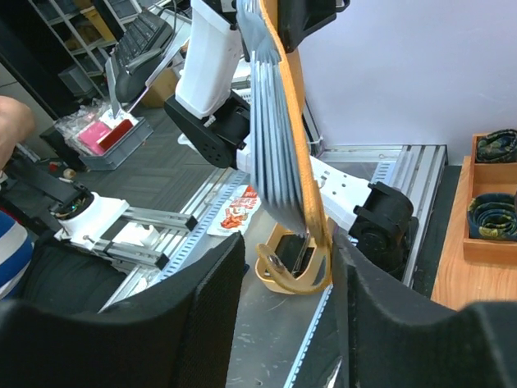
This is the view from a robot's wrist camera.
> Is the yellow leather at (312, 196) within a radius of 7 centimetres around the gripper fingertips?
Yes.
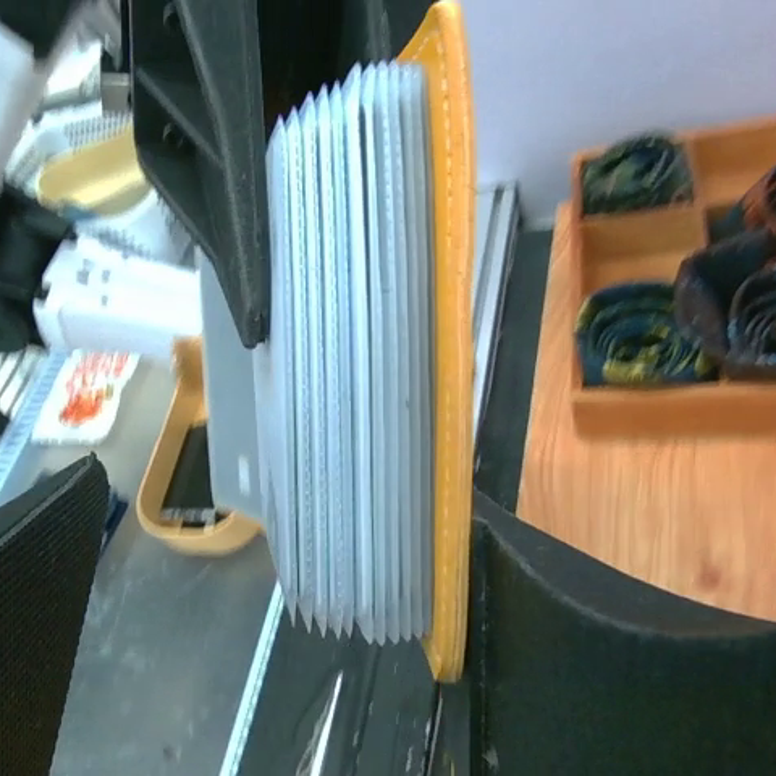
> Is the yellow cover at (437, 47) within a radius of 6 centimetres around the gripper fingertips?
No.
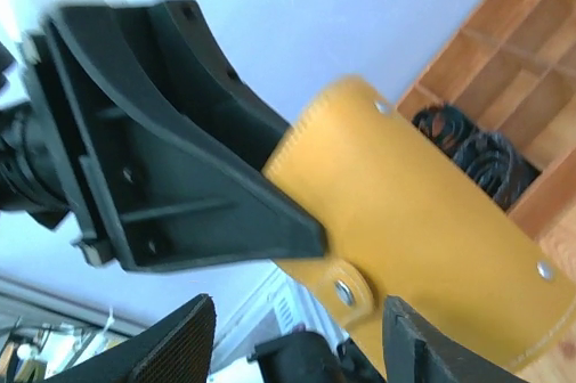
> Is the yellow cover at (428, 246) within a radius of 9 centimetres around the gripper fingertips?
Yes.
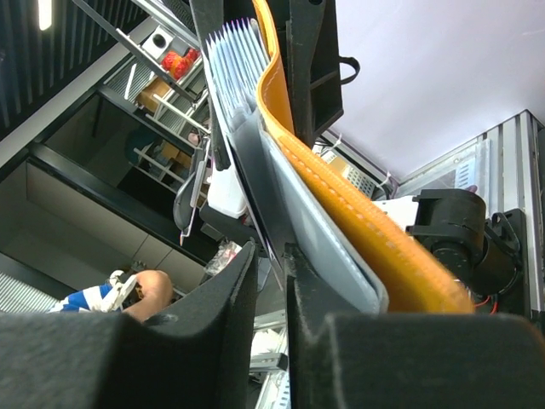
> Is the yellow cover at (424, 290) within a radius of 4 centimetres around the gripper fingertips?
No.
